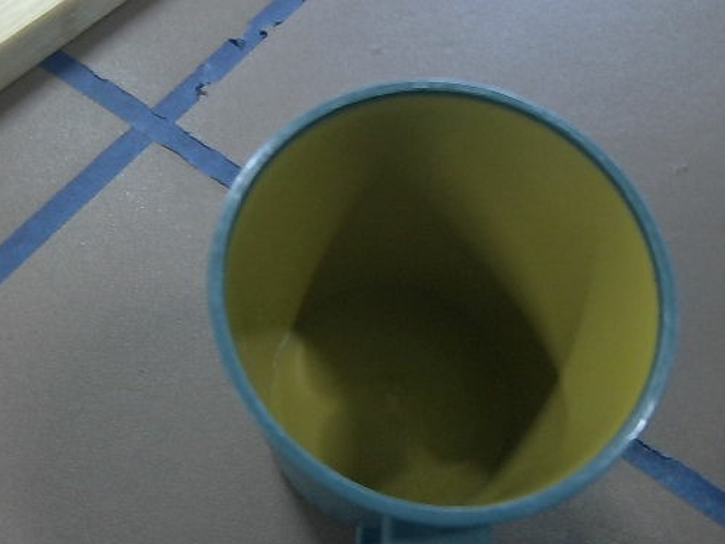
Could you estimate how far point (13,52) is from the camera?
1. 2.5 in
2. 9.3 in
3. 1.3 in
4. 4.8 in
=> 2
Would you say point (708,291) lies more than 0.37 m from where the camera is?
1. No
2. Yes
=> 1
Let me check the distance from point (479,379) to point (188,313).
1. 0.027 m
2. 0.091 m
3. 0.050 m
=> 2
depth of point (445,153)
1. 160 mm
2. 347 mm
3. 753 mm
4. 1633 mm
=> 1
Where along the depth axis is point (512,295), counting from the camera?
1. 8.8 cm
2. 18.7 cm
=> 2
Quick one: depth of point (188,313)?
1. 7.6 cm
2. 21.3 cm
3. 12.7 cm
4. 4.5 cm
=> 2
